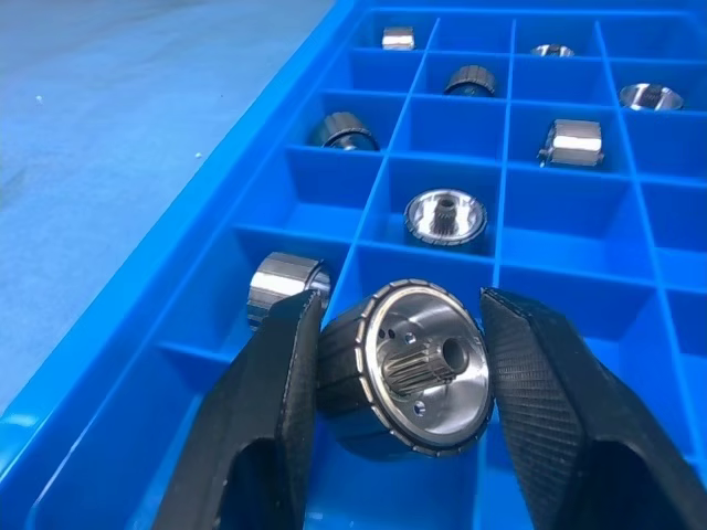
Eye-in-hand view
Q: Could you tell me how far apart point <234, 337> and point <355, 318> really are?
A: Around 9.7 cm.
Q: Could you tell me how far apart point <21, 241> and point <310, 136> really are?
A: Around 17.9 cm.
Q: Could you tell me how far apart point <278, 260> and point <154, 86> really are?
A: Around 29.6 cm.
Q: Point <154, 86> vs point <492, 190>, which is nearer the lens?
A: Point <492, 190>.
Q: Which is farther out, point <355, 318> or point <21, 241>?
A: Point <21, 241>.
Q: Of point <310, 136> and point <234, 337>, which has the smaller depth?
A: Point <234, 337>.
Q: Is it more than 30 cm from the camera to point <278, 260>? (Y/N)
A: N.
